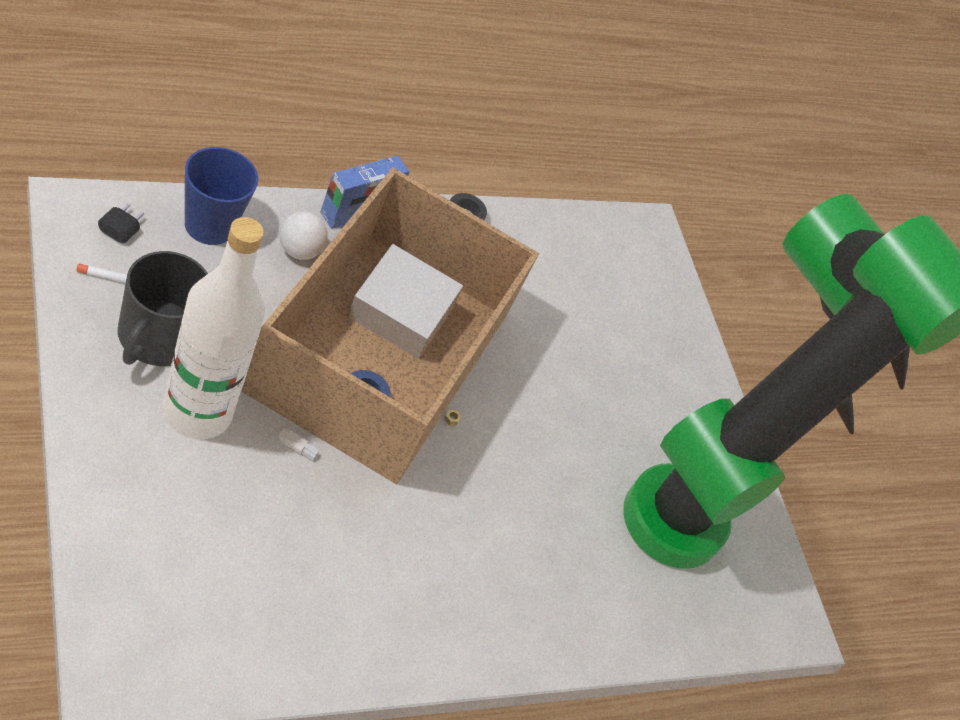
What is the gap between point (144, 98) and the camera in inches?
120.63

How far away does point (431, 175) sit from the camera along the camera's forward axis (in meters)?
3.195

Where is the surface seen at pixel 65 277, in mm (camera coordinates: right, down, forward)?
(-461, -92, 1578)

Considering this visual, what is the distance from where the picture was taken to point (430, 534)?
152.9 centimetres

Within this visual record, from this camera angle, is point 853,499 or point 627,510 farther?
point 853,499

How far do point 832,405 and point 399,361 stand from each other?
0.498 m

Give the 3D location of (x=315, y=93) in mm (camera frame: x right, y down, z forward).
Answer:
(-375, -607, 3235)

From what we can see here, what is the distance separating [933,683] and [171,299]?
1868 millimetres

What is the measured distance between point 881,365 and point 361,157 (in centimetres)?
192.3

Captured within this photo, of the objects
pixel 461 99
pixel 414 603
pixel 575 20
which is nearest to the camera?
pixel 414 603

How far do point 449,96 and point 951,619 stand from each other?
1621 millimetres

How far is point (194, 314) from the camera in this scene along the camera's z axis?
4.482 ft

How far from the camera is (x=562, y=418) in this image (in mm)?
1678

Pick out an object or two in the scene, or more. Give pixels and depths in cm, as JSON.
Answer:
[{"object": "bottle", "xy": [216, 340], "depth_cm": 137.2}, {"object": "box", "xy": [405, 301], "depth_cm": 163.8}]

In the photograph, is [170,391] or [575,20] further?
[575,20]

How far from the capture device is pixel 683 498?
5.086ft

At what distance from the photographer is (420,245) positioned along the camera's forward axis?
5.645 feet

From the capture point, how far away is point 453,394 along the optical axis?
160.8 centimetres
